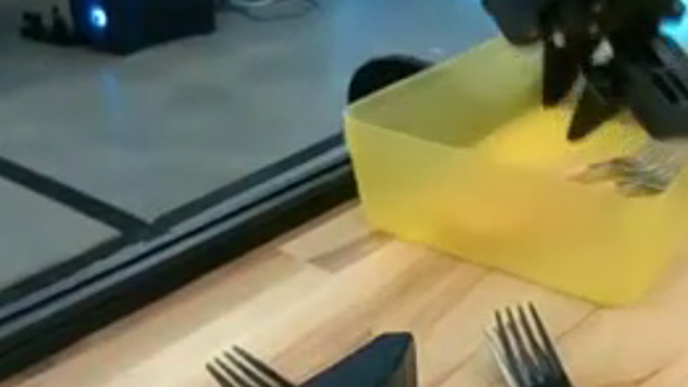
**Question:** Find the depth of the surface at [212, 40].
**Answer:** about 349 cm

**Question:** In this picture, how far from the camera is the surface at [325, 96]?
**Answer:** about 295 cm

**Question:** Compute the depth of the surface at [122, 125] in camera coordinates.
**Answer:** about 278 cm

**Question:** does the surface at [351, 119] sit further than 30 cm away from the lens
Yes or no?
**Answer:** yes

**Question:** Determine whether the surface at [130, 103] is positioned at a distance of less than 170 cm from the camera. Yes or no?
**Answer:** no

